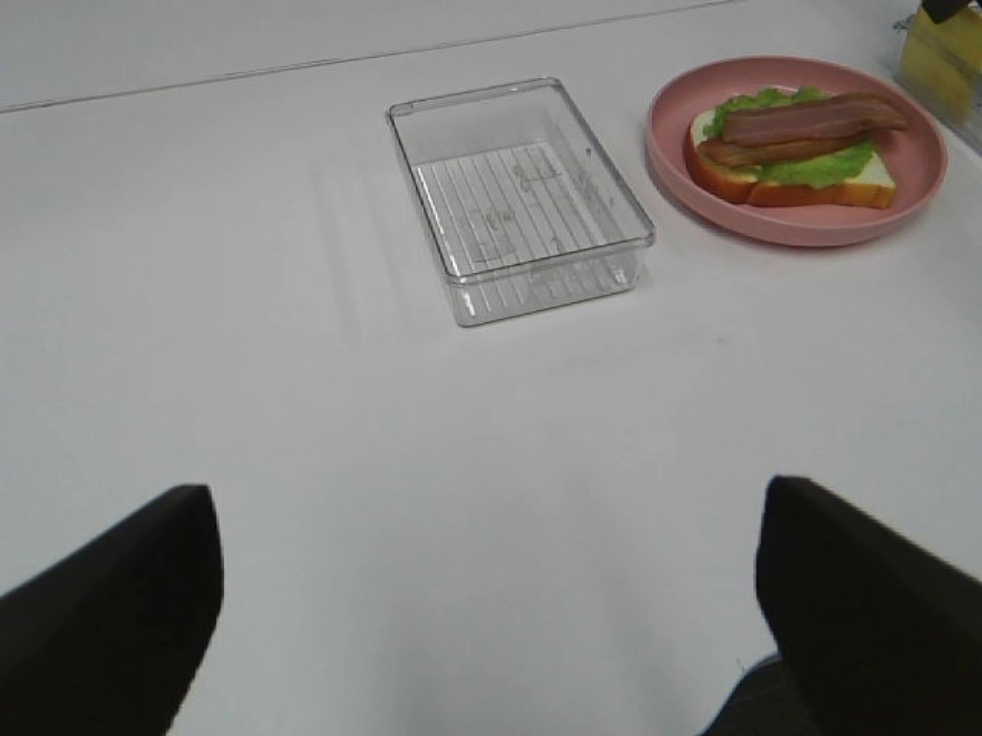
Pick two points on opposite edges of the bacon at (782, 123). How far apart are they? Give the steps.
Actual span ≈ 13.3 cm
Endpoints: (722, 131), (895, 109)
Apparent span = √((895 - 722)² + (131 - 109)²) = 174 px
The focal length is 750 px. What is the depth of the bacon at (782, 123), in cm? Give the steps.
Distance = focal length · actual span / apparent span = 750 · 13.3 / 174 = 57.3 cm
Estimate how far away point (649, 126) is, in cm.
56.9
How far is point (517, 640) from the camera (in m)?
0.35
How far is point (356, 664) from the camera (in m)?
0.34
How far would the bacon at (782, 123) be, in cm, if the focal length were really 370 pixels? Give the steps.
Distance = focal length · actual span / apparent span = 370 · 13.3 / 174 = 28.3 cm
